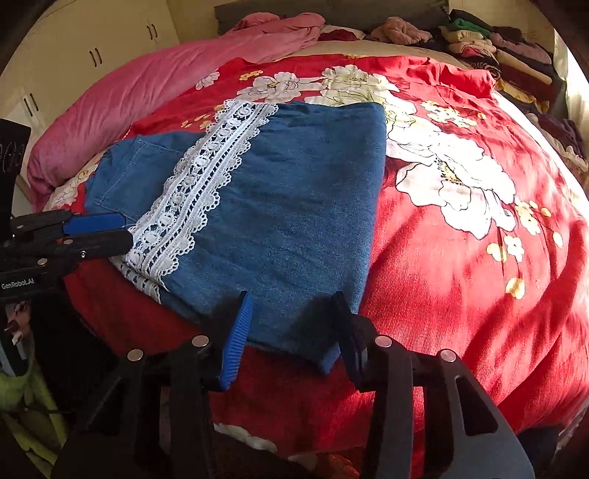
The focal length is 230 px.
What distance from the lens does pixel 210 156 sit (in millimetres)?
177

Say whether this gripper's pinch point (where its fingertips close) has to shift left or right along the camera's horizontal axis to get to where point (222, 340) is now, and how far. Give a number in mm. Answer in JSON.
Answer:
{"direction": "left", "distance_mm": 28}

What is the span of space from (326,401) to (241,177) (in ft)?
0.529

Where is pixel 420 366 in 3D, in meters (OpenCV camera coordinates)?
(0.047, 0.046, 0.065)

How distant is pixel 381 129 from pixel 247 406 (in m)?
0.235

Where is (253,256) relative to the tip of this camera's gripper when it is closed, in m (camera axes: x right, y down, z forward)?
(-0.025, -0.028, 0.005)

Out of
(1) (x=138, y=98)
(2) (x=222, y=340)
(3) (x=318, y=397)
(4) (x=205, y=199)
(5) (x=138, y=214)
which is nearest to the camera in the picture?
(2) (x=222, y=340)

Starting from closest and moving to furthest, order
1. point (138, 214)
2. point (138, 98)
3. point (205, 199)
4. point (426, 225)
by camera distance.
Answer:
point (426, 225) → point (205, 199) → point (138, 214) → point (138, 98)

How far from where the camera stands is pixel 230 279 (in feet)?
0.428

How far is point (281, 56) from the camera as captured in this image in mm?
709

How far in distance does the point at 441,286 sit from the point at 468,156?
0.155m

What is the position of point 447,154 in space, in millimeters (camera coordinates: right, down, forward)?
(149, -84, 169)

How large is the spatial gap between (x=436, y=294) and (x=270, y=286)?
96 mm

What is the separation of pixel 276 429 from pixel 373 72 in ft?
1.781

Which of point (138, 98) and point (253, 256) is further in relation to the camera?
point (138, 98)

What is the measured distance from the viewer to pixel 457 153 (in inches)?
6.65

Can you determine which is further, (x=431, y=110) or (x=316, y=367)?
(x=431, y=110)

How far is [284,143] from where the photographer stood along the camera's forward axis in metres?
0.180

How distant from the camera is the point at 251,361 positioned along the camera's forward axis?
4.62 inches

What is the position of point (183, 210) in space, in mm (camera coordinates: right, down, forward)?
(-83, -24, 157)

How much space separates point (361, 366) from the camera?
0.067 m

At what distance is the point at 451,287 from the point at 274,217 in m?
0.120

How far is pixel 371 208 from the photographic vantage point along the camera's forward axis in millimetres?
135

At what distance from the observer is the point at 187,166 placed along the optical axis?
17.4cm

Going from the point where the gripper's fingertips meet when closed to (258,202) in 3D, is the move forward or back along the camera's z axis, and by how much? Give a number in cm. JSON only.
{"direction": "forward", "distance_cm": 2.3}

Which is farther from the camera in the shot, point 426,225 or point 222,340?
point 426,225

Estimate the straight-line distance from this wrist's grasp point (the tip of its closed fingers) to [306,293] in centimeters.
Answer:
1.5
